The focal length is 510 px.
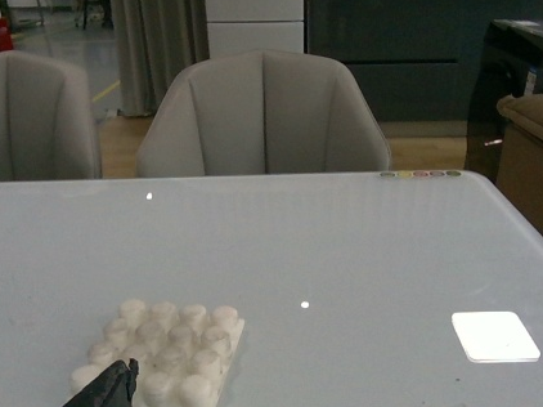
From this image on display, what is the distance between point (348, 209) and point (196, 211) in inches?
9.05

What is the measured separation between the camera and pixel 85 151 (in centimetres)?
99.9

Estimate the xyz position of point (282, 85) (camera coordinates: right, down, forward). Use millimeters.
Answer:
(22, -232, 1043)

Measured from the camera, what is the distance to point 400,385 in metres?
0.441

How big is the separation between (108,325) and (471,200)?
568 mm

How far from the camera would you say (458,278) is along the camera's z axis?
59.4cm

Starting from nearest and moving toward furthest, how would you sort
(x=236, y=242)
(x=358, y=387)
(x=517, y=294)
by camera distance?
(x=358, y=387)
(x=517, y=294)
(x=236, y=242)

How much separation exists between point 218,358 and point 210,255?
22.8 centimetres

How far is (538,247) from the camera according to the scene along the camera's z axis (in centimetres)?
65.4

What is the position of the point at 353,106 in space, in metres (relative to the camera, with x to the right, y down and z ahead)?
(0.159, -0.186, 1.010)

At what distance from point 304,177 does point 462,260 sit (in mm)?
331

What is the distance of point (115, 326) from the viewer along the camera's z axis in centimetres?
49.3

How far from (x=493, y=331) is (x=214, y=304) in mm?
294

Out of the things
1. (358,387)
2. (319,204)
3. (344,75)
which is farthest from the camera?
(344,75)

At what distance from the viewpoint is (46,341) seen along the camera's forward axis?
0.506 metres

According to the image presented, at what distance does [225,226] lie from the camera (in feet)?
2.416

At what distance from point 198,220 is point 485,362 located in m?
0.442

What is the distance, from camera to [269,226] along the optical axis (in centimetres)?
73.2

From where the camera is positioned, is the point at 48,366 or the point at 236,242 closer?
the point at 48,366

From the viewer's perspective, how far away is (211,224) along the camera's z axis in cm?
74.2

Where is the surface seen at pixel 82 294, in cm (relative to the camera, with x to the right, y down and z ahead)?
(-21.7, 10.5, 58.6)

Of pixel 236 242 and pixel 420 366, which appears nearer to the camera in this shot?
pixel 420 366
